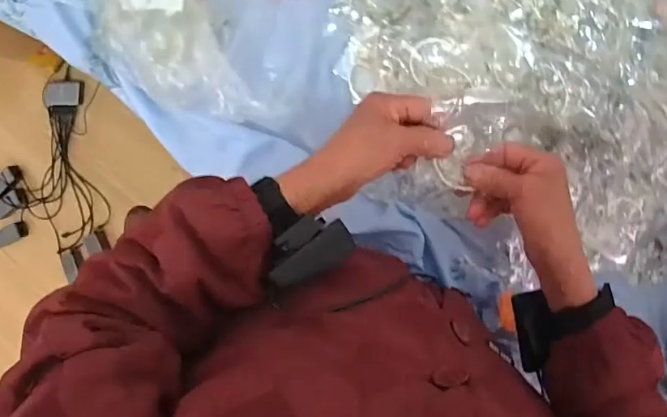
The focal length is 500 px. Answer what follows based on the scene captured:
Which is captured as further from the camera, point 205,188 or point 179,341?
point 205,188

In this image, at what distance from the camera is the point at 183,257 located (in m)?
0.329

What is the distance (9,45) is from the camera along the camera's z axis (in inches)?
52.68

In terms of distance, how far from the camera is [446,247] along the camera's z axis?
21.20 inches

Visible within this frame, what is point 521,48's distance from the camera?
17.83 inches

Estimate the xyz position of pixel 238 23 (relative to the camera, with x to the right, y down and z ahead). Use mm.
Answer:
(-102, -211, 530)

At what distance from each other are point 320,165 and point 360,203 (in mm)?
167

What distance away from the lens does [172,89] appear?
486 mm

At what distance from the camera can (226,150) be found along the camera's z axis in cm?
53.8

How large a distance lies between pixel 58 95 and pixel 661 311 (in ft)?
5.119

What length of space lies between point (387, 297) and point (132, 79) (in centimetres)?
39.6

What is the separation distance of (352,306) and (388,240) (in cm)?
19.5

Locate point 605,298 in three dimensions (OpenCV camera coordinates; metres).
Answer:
(0.223, 0.068, 0.354)

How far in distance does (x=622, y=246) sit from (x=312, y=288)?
0.384m

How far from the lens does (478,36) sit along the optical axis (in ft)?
1.532

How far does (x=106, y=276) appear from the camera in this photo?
0.316 meters

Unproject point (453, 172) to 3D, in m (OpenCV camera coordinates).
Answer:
(0.103, -0.031, 0.416)

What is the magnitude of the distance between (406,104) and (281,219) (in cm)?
13.9

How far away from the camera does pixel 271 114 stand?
508 millimetres

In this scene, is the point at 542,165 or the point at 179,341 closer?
the point at 179,341
